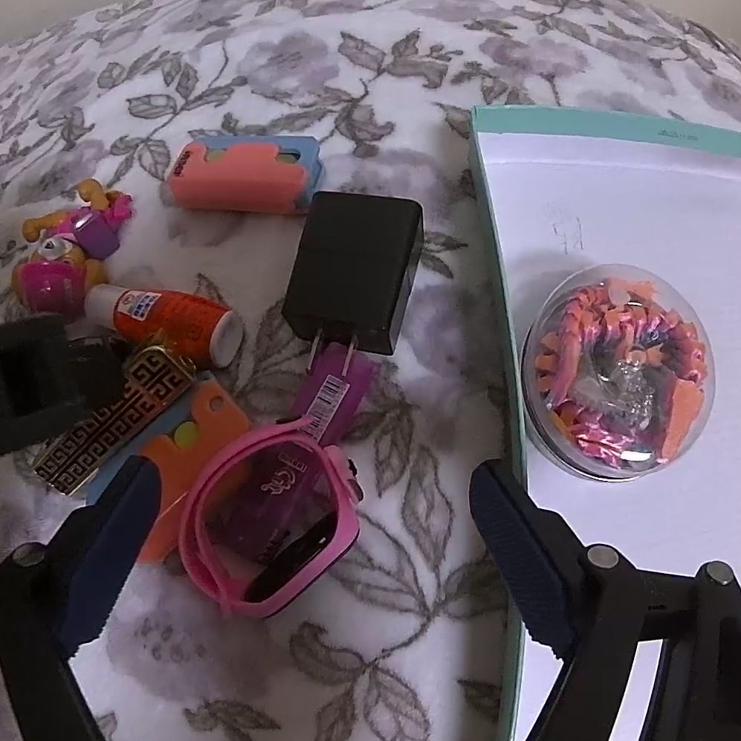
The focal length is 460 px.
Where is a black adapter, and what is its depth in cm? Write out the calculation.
Pixel: (354, 270)
Edge pixels: (336, 341), (372, 196)
Apparent span = √((372 - 336)² + (341 - 196)²) = 149 px
Actual span ≈ 5.4 cm
Depth = focal length × actual span / apparent span = 460 × 5.4 / 149 = 16.7 cm
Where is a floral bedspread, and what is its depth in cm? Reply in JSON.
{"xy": [379, 672], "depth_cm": 12.1}
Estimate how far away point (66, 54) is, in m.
0.363
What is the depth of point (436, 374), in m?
0.160
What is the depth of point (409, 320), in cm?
17.0
